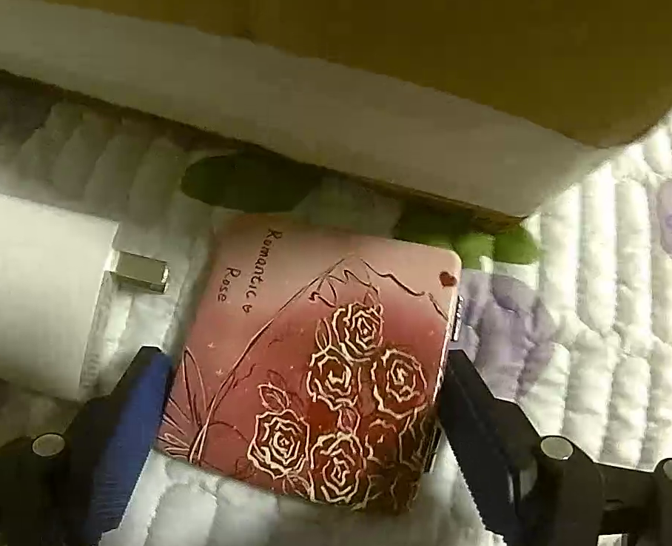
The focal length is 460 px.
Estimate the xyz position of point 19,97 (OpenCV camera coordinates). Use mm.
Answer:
(-107, -58, 119)

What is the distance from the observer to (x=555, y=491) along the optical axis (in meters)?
0.066

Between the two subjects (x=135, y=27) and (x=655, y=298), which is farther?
(x=655, y=298)

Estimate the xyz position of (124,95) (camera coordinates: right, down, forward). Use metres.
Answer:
(-0.059, -0.050, 0.112)

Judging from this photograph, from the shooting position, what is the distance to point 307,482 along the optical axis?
0.313 ft

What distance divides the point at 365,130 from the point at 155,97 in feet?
0.190

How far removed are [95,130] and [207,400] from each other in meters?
0.091

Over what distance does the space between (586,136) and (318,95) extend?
0.058 metres

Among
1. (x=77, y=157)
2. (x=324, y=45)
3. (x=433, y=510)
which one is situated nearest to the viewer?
(x=324, y=45)

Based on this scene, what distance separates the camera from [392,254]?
0.357ft

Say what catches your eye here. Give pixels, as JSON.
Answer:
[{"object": "white charger block", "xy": [23, 286]}]

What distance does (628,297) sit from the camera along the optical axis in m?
0.122

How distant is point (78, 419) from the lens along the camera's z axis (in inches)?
3.05

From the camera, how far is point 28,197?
11.0 centimetres

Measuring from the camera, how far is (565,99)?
7.2 cm

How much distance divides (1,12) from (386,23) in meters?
0.104

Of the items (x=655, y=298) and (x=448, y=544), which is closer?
(x=448, y=544)

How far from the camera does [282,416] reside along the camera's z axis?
0.098m
